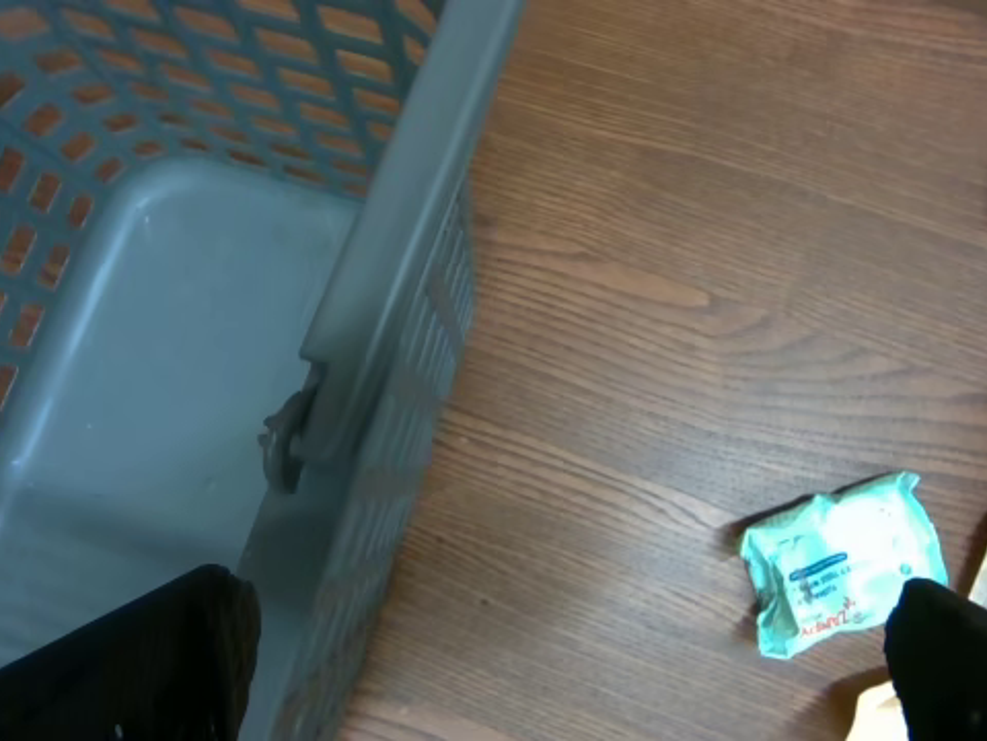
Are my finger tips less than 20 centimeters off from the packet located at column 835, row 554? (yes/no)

No

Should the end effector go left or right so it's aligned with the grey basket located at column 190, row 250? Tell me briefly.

My answer: left.

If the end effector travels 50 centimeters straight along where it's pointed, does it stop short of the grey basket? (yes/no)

No

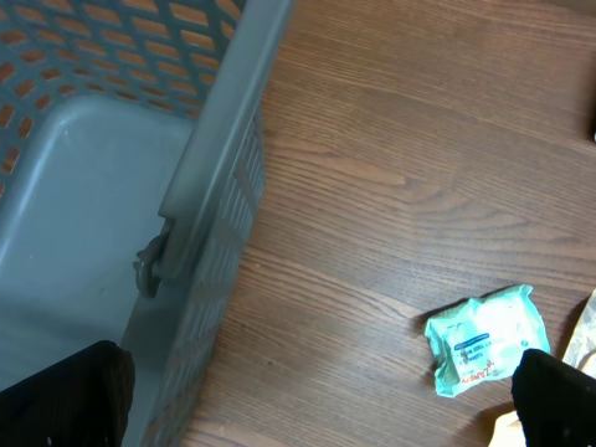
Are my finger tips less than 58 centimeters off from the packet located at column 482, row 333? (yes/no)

Yes

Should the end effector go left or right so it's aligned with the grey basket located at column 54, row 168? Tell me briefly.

My answer: left.

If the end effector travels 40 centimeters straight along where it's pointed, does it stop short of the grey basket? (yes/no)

No

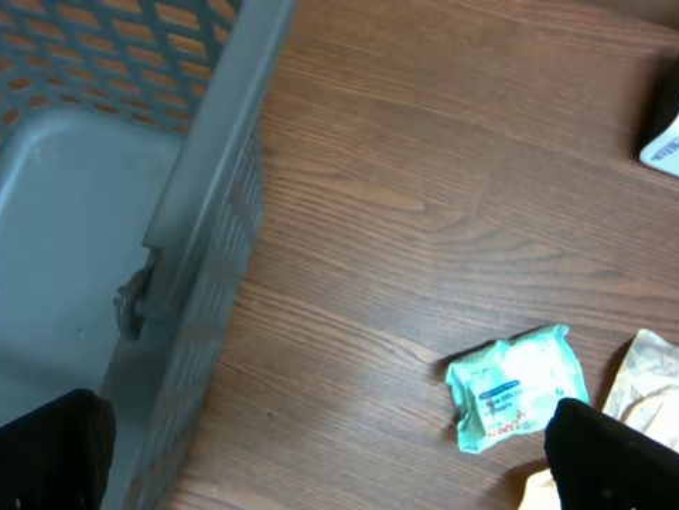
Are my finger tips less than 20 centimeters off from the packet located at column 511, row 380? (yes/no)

No

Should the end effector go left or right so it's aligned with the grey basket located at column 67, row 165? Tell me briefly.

My answer: left.

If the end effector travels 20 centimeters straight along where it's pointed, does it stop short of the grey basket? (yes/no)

Yes

